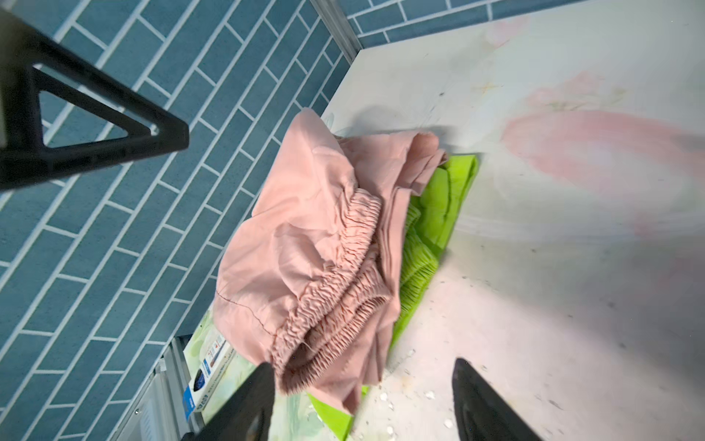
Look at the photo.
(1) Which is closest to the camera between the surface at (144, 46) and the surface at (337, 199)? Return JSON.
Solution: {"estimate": "surface at (337, 199)"}
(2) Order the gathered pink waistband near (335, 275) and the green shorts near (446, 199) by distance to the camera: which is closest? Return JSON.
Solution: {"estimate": "gathered pink waistband"}
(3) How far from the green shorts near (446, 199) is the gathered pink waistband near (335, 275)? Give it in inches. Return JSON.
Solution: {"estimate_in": 6.1}
